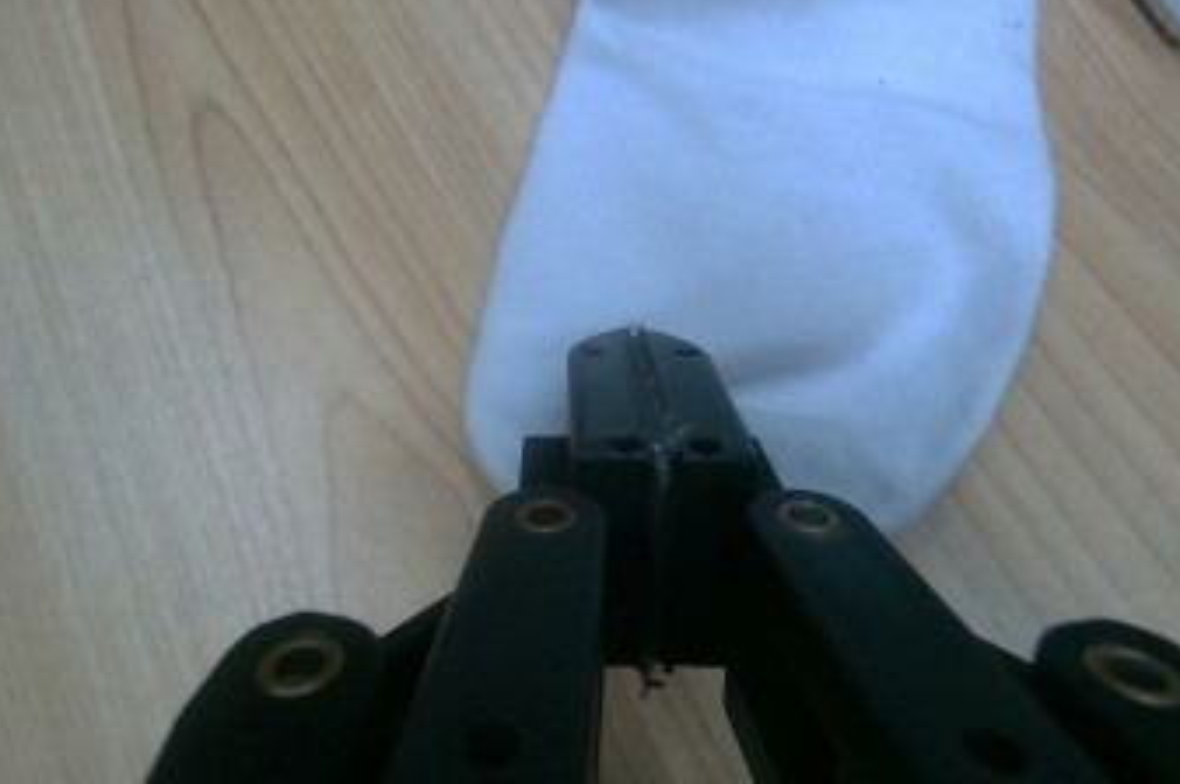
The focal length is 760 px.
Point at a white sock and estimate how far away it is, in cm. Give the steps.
Position in the image: (786, 197)
Edge pixels: (522, 188), (1047, 245)
Size in the image = sqrt((1047 - 522)**2 + (245 - 188)**2) = 528 px
Actual size ~ 8.8 cm
Distance from the camera = focal length * actual size / size in the image = 760 * 8.8 / 528 = 12.7 cm
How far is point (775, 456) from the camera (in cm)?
9.5
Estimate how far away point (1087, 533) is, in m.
0.113
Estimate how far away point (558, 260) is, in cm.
12.1
